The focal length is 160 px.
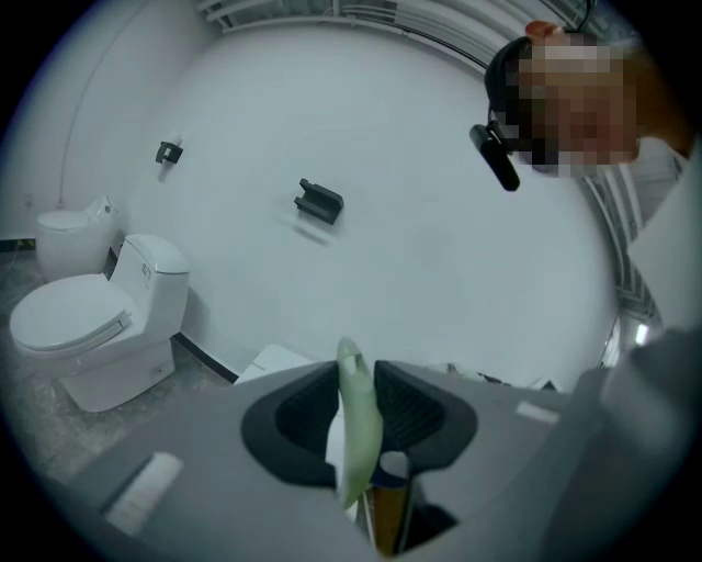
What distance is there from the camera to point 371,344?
2.278 ft

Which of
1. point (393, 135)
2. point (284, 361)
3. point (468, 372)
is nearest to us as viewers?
point (284, 361)

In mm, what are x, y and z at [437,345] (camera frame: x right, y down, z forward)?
(383, 302, 695)

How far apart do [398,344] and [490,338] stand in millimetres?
512

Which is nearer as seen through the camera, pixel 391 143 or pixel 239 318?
pixel 391 143

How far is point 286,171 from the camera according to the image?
60.3 cm

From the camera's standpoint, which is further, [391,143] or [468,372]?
[468,372]

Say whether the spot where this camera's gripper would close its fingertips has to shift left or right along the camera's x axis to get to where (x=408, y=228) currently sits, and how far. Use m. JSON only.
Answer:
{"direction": "right", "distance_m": 0.209}

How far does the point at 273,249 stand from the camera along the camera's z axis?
646 millimetres

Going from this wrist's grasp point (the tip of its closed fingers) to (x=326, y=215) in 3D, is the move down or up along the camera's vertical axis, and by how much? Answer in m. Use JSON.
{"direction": "up", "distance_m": 0.286}

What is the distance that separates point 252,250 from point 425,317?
804mm

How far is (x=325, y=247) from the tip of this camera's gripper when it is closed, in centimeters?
58.1

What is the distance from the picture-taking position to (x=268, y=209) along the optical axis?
2.048ft

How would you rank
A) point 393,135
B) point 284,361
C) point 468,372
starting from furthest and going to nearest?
1. point 468,372
2. point 393,135
3. point 284,361

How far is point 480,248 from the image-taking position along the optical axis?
63.7 cm

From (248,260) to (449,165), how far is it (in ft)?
3.246

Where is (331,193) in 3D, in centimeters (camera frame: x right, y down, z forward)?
(-8.1, -30.7, 54.0)

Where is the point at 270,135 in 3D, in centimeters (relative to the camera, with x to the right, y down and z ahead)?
(-39.5, -67.9, 57.3)

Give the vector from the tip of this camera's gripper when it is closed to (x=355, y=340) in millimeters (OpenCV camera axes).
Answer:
(-3, 209, 582)

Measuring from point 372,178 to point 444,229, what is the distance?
36.9cm

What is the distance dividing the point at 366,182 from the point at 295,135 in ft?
1.336

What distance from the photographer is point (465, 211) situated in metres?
0.618

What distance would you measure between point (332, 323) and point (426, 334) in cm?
41.7

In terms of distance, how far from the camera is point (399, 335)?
0.689 metres

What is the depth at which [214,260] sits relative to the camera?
0.650 m

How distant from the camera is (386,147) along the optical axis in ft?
1.924

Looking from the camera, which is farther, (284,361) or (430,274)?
(430,274)
